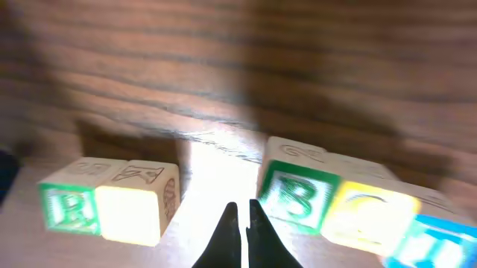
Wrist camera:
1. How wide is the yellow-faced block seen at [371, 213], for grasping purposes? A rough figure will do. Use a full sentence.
Measured across, the yellow-faced block seen at [371, 213] comes to 3 cm.
